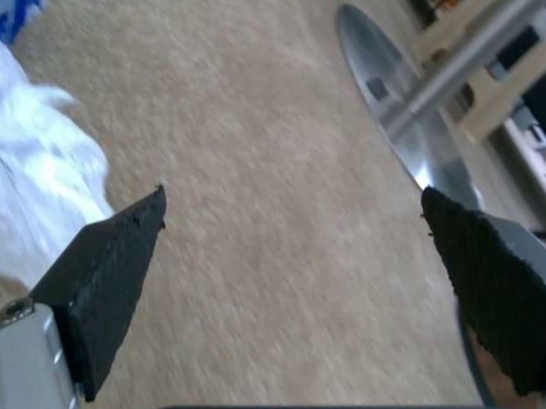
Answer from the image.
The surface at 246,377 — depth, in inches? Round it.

8 inches.

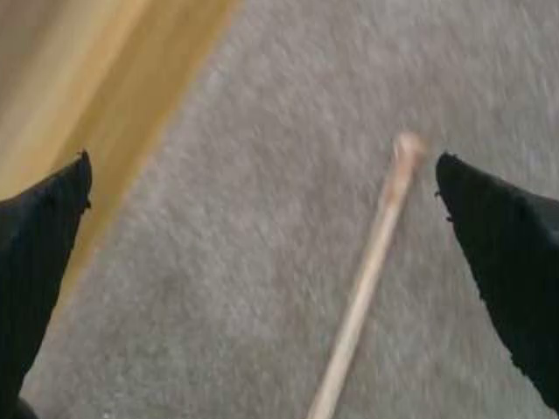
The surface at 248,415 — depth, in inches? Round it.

13 inches.

